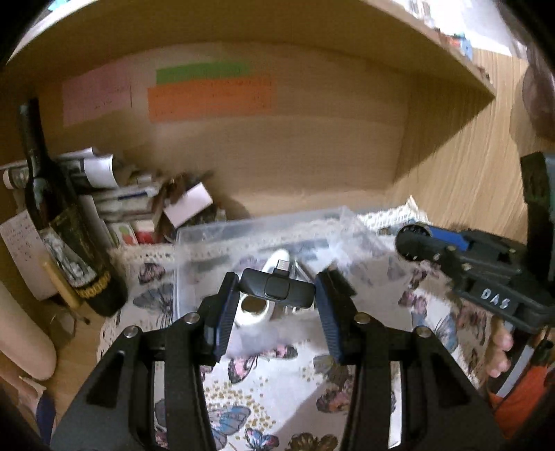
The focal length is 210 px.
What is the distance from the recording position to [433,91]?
28.5 centimetres

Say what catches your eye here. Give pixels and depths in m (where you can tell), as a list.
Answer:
- clear plastic bin (264, 226)
- connector (276, 290): 0.118 m
- dark bottle (62, 215)

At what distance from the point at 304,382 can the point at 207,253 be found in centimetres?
21.8

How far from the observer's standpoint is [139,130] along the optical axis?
263 millimetres

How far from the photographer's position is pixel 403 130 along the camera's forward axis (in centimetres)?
39.8

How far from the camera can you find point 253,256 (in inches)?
12.94

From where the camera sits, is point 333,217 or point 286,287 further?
point 333,217

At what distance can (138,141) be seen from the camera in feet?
0.895

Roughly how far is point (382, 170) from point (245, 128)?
328 mm

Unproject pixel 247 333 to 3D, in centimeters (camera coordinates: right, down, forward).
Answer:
(-2.6, 9.5, 16.5)

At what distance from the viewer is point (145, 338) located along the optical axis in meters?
0.067

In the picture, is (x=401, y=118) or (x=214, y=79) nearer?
(x=214, y=79)

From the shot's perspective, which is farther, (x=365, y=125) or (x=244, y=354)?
(x=365, y=125)

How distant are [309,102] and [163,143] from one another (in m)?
0.254

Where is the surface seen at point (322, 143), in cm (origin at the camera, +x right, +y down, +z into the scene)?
(8.5, -15.1, 37.6)

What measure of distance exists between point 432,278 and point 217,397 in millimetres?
371

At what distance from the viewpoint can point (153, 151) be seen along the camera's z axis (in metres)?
0.291

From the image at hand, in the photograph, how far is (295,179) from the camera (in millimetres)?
404
